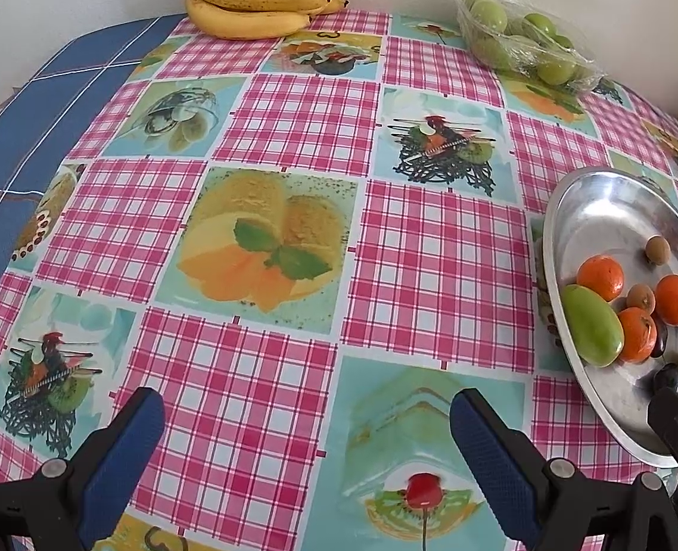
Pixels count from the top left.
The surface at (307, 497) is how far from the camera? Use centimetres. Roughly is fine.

17

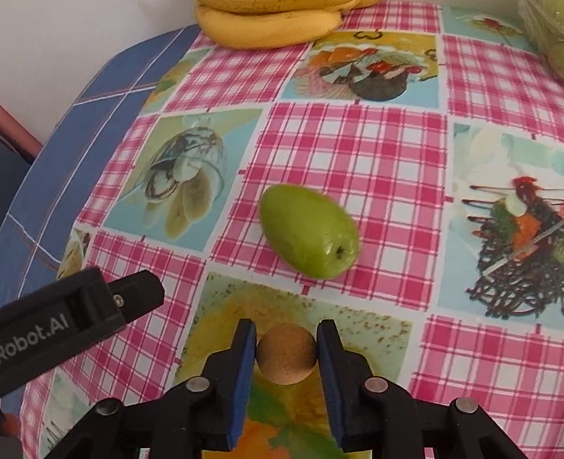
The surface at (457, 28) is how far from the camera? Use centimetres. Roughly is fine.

21

